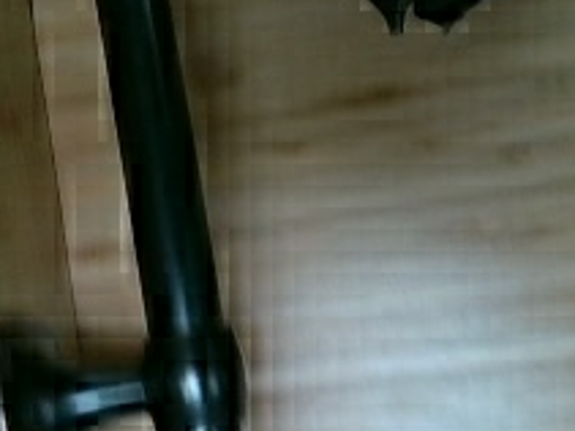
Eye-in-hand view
Less than 6 in between the lens and the cutting board at pixel (505, 268)?
A. No
B. Yes
=> A
How far off is the spot at pixel (527, 355) from whoever took this picture?
A. 19 in
B. 11 in
C. 51 in
D. 31 in
=> B
I'd like the distance from the camera to the handle at pixel (159, 197).
A. 10 in
B. 18 in
=> A
distance from camera to the spot at pixel (213, 391)?
A. 14 in
B. 6 in
C. 9 in
=> C
does the spot at pixel (290, 244) exceed 22 in in distance from the camera
A. No
B. Yes
=> A
Depth of the spot at pixel (352, 377) from the viewer?
A. 11 in
B. 23 in
C. 47 in
D. 6 in
=> A
What's the distance from my viewpoint to the spot at pixel (358, 99)?
A. 87 in
B. 23 in
C. 45 in
D. 12 in
=> D
